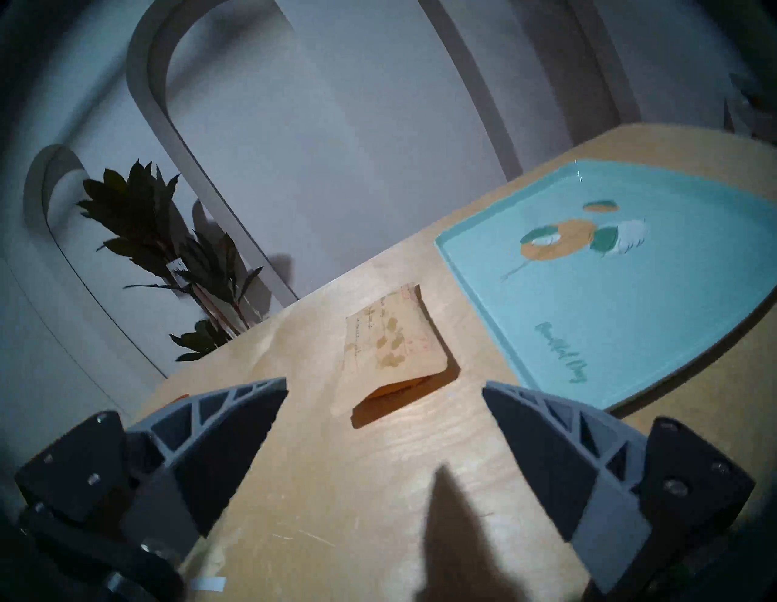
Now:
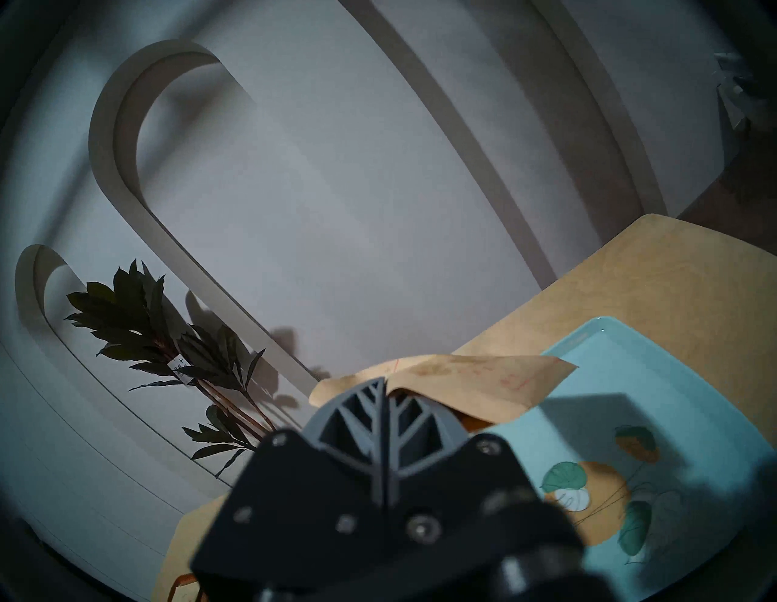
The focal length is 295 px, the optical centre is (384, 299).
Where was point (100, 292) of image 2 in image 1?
[114, 182]
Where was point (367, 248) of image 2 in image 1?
[374, 186]
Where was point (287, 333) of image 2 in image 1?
[285, 262]
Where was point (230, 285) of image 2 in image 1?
[236, 204]
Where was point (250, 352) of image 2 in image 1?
[247, 269]
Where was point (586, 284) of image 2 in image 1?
[570, 160]
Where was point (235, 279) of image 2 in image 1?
[243, 198]
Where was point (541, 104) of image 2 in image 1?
[558, 80]
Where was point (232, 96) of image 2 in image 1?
[272, 21]
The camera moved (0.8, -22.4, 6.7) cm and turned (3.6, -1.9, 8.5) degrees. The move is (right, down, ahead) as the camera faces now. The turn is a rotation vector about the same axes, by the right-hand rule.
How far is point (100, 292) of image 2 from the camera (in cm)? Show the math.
Match in image 1: (114, 182)
Lens distortion: too large to triangulate
Depth ≈ 97.9 cm
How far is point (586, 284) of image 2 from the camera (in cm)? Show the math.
Match in image 1: (570, 160)
Lens distortion: too large to triangulate
Depth ≈ 38.1 cm
